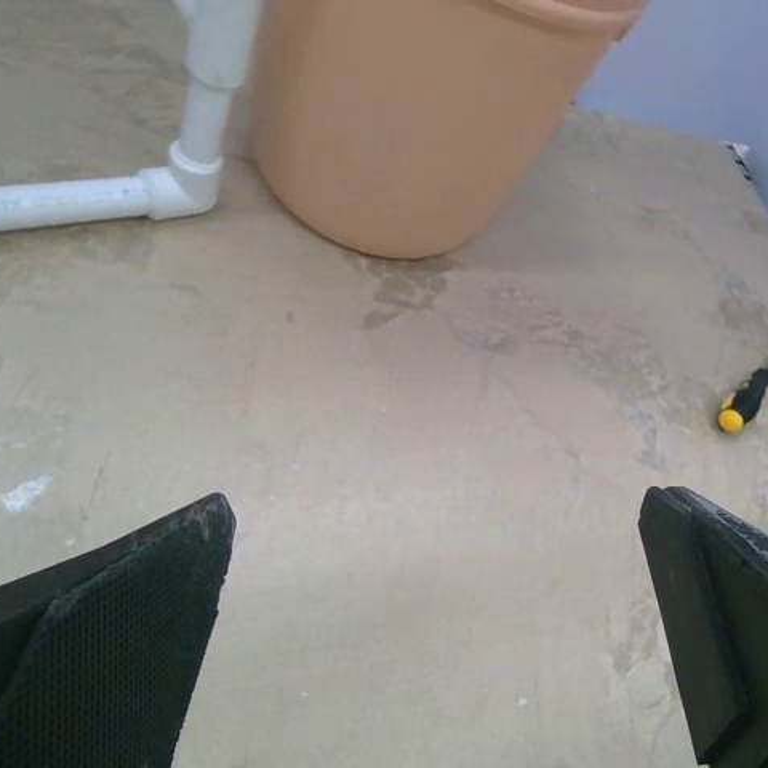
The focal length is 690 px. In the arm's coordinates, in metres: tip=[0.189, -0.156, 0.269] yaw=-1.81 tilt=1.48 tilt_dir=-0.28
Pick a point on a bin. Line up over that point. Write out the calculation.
Bin: pixel (416, 92)
Going straight down, the gripper lands at: (246, 719)
Gap right in the image: about 0.007 m
Gap up in the image: about 0.300 m
Image right, in the arm's axes = (cos(yaw), sin(yaw)) = (cos(-1.81), sin(-1.81)) = (-0.237, -0.972)
Image up, in the arm's axes = (-sin(yaw), cos(yaw)) = (0.972, -0.237)
Move = gap right * image right + gap up * image up = 0.007 * (-0.237, -0.972) + 0.300 * (0.972, -0.237) = (0.290, -0.078) m
Target = tip + move = (0.189, -0.156) + (0.290, -0.078) = (0.479, -0.234) m
Distance to move = sqrt(0.290^2 + (-0.078)^2) = 0.300 m
Already lined up (within 0.02 m)? 0.300 >= 0.02, so no
